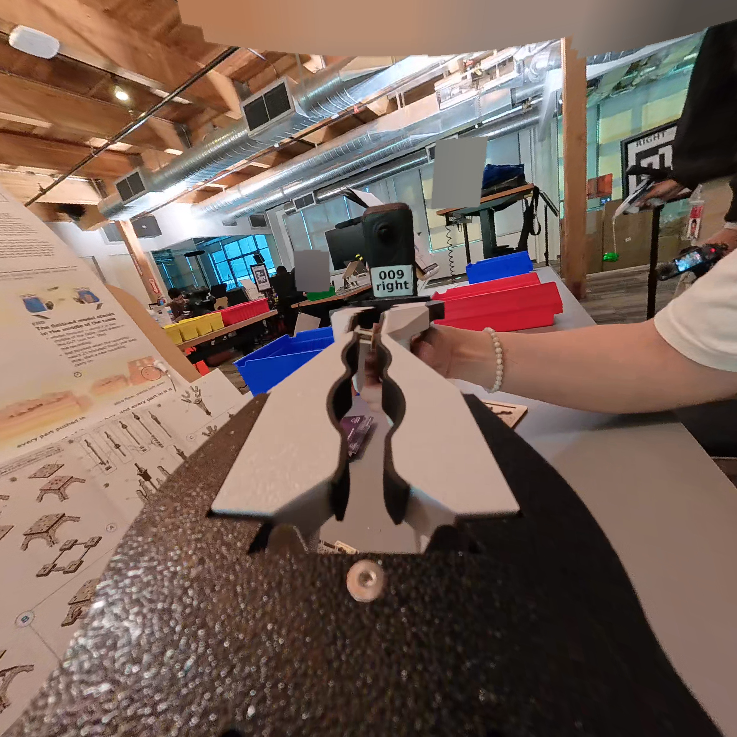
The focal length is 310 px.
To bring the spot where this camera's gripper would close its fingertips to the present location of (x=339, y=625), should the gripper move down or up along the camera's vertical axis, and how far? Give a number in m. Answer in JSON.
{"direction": "down", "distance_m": 0.052}

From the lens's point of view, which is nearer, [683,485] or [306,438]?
[306,438]

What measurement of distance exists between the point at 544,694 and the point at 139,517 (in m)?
0.07

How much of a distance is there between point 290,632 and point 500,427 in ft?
0.21

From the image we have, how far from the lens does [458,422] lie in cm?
8.6

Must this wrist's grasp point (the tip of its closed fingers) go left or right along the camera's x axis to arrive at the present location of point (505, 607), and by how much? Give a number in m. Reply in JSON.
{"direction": "right", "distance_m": 0.021}

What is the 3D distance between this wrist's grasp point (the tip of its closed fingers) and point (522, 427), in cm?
30.0

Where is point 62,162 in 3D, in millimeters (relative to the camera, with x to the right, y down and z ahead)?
(-4237, -2849, 4285)

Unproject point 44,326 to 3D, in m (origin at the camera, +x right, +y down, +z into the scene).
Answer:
(-0.361, -0.046, 0.345)

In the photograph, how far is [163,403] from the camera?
0.38 meters

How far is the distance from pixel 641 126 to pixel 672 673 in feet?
22.47

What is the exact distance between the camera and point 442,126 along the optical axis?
4.96 meters

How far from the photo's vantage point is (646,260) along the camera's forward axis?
401.7cm

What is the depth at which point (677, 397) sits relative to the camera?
296 mm

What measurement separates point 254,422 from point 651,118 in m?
6.87

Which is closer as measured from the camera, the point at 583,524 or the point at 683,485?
the point at 583,524

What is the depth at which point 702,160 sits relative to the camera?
935 mm

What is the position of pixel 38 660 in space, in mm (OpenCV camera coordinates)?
(-238, 210, 222)

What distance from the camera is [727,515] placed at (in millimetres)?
222

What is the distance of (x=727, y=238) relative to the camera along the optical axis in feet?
2.53

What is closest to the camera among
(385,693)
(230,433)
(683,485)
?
(385,693)

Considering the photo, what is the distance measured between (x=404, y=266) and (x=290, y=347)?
0.57 m

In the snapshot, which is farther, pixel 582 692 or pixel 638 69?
pixel 638 69

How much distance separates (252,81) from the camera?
392.7 cm

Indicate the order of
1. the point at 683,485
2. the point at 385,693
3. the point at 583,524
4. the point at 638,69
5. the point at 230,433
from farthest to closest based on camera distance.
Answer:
the point at 638,69
the point at 683,485
the point at 230,433
the point at 583,524
the point at 385,693

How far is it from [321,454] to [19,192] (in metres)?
7.28

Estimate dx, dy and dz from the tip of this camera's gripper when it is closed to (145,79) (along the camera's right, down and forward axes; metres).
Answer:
(-2.159, -2.784, 2.843)
